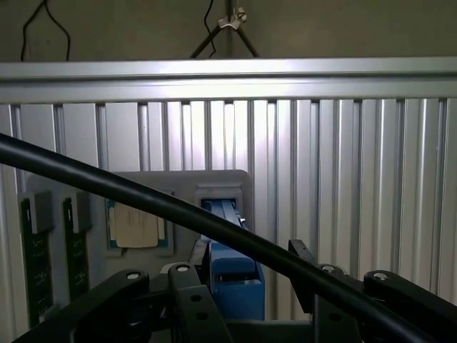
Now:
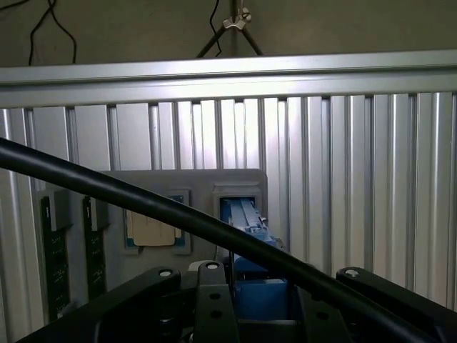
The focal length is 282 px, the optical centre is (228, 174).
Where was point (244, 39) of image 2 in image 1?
[239, 39]
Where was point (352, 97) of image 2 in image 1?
[341, 101]
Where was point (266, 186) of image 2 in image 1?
[253, 187]
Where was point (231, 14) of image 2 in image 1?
[227, 13]
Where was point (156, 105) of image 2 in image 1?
[146, 104]
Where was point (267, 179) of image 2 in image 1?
[254, 180]
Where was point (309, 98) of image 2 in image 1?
[298, 102]
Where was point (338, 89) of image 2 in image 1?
[327, 93]
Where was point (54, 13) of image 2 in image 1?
[48, 7]
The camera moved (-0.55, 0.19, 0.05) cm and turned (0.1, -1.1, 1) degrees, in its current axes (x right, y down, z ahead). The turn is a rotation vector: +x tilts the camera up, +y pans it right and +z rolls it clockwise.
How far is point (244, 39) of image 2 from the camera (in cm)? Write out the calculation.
Same point in image 1: (239, 39)
Lens distortion: small
With the camera's turn undone = (239, 39) rotated by (-0.1, 1.1, -1) degrees = (242, 39)
Parallax in x = 242 − 244 = -2 px, too small to triangulate
Depth by eye ≈ 94.7 cm
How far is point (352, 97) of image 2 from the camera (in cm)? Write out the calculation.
Same point in image 1: (341, 101)
Lens distortion: small
With the camera's turn undone = (341, 101) rotated by (-0.1, 1.1, -1) degrees = (346, 99)
Parallax in x = 346 − 352 = -6 px, too small to triangulate
Depth by eye ≈ 26.0 cm
